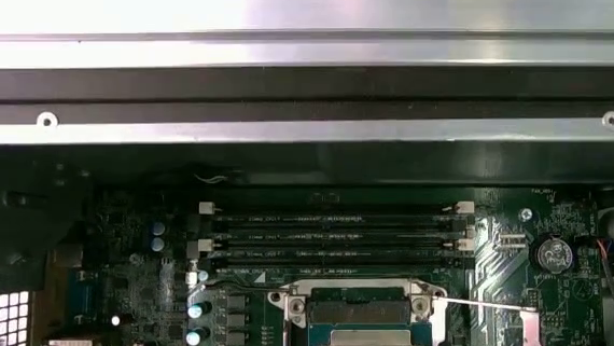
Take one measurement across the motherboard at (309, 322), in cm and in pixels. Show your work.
Physical span ~ 30.4 cm
Edges: (67, 320), (602, 325)
Span in the image = sqrt((602 - 67)**2 + (325 - 320)**2) = 535 px
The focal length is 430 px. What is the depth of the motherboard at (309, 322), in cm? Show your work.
Depth = focal length * physical span / span in the image = 430 * 30.4 / 535 = 24.4 cm
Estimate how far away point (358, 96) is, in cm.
10.3
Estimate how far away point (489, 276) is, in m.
0.247
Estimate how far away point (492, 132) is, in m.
0.102
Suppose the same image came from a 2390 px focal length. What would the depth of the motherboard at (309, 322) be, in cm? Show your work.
Depth = focal length * physical span / span in the image = 2390 * 30.4 / 535 = 135.8 cm
